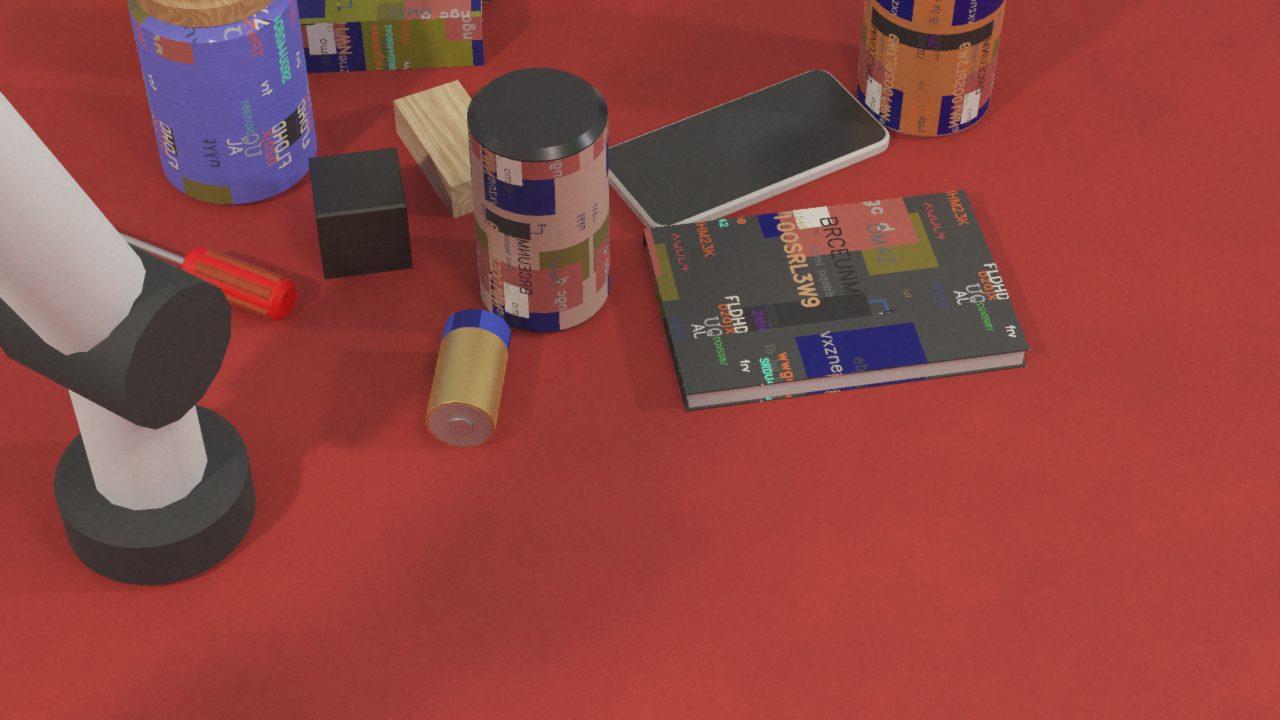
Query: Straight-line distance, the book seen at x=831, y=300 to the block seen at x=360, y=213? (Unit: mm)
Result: 238 mm
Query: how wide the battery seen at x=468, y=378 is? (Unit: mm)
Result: 32 mm
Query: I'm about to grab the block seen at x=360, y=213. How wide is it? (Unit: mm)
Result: 45 mm
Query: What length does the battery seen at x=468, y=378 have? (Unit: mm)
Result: 68 mm
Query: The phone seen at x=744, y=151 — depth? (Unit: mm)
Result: 1164 mm
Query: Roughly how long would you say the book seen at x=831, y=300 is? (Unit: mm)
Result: 172 mm
